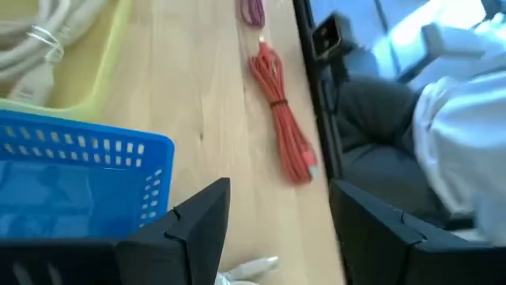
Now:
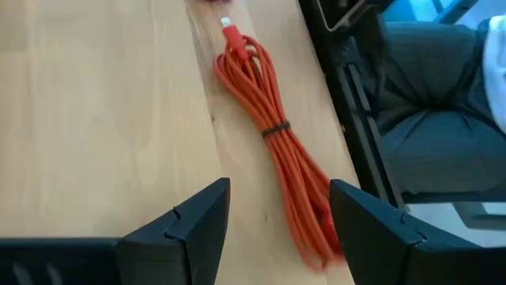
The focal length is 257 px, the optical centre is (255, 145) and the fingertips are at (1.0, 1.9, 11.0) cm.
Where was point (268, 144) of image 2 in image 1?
[274, 110]
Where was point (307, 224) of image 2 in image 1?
[291, 154]
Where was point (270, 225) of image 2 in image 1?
[270, 156]
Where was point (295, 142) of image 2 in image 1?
[289, 111]
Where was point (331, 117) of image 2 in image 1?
[310, 112]
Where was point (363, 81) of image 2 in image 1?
[330, 91]
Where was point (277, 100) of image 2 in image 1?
[282, 88]
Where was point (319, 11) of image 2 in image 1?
[311, 46]
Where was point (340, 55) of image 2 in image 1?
[320, 74]
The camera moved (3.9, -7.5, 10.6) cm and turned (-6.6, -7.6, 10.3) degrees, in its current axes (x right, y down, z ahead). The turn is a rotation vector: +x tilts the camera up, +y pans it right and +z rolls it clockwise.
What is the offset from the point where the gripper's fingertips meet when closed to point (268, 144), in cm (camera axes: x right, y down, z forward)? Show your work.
In image 1: (274, 110)
Lens distortion: small
Without the rotation = (274, 110) rotated by (6.6, 7.6, -10.3) degrees = (300, 72)
Parallax in y = 72 − 144 = -72 px
Pixels from centre = 72 − 145 = -73 px
Depth = (focal length × move down − pixels from centre × move ahead) / parallax = (257 × (-7.5) − (-73) × 10.6) / (-72) = (-1927.5 − (-773.8)) / (-72) = -1153.7 / (-72) = 16.0 cm
Right of the camera = (x − centre x) × depth / focal length = (268 − 255) × 16.0 / 257 = 0.8 cm
Down from the camera = (y − centre y) × depth / focal length = (144 − 145) × 16.0 / 257 = -0.1 cm
From the fingertips = (right, down, depth) − fingertips = (0.8, -0.1, 16.0) − (1.0, 1.9, 11.0) = (-0.2, -2.0, 5.0) cm
Between the fingers? no
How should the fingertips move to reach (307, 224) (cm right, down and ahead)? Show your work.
In image 1: (291, 154)
Lens distortion: small
Without the rotation = (291, 154) rotated by (6.6, 7.6, -10.3) degrees = (325, 114)
Parallax in y = 114 − 224 = -110 px
Pixels from centre = 114 − 145 = -31 px
Depth = (focal length × move down − pixels from centre × move ahead) / parallax = (257 × (-7.5) − (-31) × 10.6) / (-110) = (-1927.5 − (-328.6)) / (-110) = -1598.9 / (-110) = 14.5 cm
Right of the camera = (x − centre x) × depth / focal length = (307 − 255) × 14.5 / 257 = 2.9 cm
Down from the camera = (y − centre y) × depth / focal length = (224 − 145) × 14.5 / 257 = 4.5 cm
From the fingertips = (right, down, depth) − fingertips = (2.9, 4.5, 14.5) − (1.0, 1.9, 11.0) = (1.9, 2.6, 3.5) cm
Between the fingers? no
